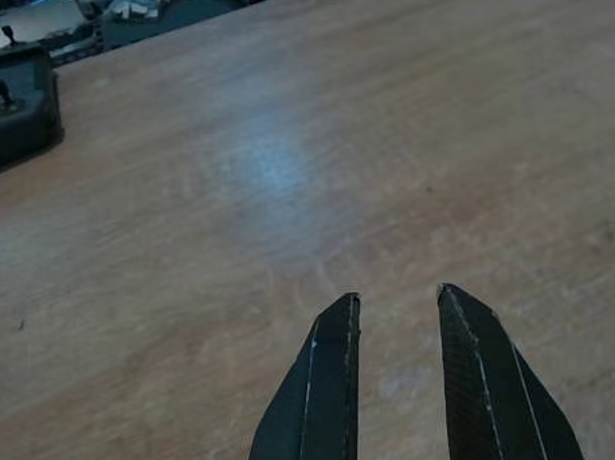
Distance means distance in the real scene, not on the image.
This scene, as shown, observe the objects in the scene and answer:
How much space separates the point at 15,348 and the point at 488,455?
0.240 m

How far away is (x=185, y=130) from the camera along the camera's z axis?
38.1 centimetres

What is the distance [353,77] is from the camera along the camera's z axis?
0.383m

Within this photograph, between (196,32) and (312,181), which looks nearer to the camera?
(312,181)

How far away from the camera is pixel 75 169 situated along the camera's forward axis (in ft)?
1.237

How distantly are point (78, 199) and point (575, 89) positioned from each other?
0.996 ft

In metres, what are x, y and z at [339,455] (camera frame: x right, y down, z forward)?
(0.004, 0.027, 0.066)

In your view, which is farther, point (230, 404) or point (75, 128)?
point (75, 128)

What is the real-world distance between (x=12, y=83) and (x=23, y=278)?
9.78 inches

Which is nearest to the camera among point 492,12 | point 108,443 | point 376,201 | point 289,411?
point 289,411

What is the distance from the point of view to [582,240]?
214 millimetres

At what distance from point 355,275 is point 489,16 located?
279 millimetres

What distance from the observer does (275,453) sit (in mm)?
68

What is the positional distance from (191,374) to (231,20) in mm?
398

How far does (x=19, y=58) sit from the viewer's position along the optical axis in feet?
1.657

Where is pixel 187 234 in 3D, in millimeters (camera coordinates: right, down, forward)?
(-61, 2, 287)

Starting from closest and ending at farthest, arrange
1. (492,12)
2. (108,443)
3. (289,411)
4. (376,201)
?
(289,411), (108,443), (376,201), (492,12)

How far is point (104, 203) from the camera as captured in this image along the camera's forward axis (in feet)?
1.097

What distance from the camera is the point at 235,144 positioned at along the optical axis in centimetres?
34.9

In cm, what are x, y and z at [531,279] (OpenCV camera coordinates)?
(8.7, 1.9, 20.7)

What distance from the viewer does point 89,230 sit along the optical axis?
0.315m

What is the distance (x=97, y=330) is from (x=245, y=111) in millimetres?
190
